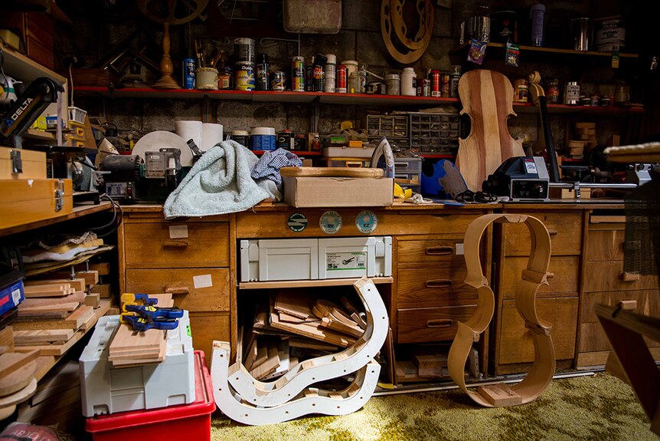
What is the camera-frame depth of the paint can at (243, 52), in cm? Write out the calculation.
Opposite edges: (245, 37), (245, 63)
True size parallel to the image plane ≈ 16.6 cm
Apparent size = 63 − 37 = 26 px
Focal length ≈ 450 px
Depth = focal length × true size / apparent size = 450 × 16.6 / 26 = 287.3 cm
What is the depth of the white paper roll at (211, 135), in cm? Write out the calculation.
Opposite edges: (207, 122), (207, 150)
True size parallel to the image plane ≈ 17.4 cm
Apparent size = 150 − 122 = 28 px
Depth = focal length × true size / apparent size = 450 × 17.4 / 28 = 279.6 cm
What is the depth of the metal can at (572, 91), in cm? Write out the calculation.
Opposite edges: (571, 81), (571, 105)
True size parallel to the image plane ≈ 17.8 cm
Apparent size = 105 − 81 = 24 px
Depth = focal length × true size / apparent size = 450 × 17.8 / 24 = 333.8 cm
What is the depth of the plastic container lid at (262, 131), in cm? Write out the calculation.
Opposite edges: (250, 131), (275, 131)
True size parallel to the image plane ≈ 16.9 cm
Apparent size = 275 − 250 = 25 px
Depth = focal length × true size / apparent size = 450 × 16.9 / 25 = 304.2 cm
